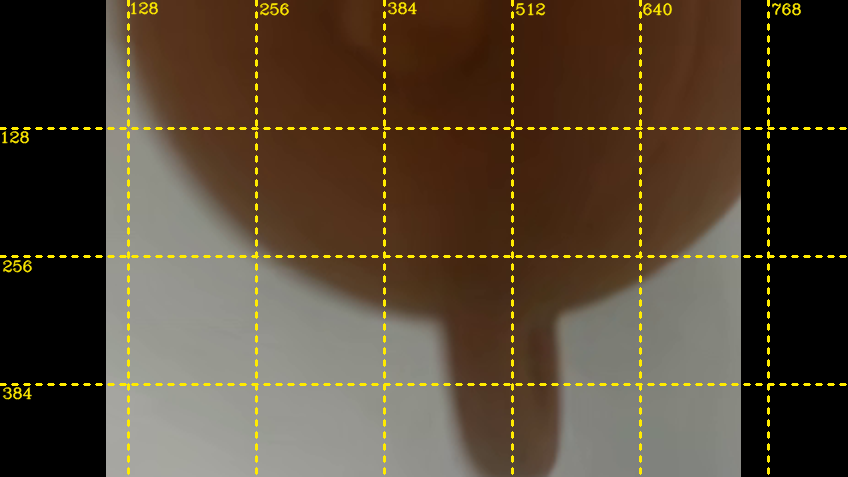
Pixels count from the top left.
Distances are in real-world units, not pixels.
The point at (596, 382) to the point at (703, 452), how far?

Approx. 2.2 cm

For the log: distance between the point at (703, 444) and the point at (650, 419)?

Approx. 1.0 cm

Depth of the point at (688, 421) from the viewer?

Approx. 17.8 cm

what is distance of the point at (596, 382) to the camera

Approx. 17.7 cm

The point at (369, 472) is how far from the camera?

Approx. 19.3 cm

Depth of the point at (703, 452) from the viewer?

Approx. 18.0 cm

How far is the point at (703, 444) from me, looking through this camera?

Approx. 17.9 cm

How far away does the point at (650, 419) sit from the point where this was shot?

Approx. 17.9 cm

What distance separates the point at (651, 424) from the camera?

Approx. 17.9 cm

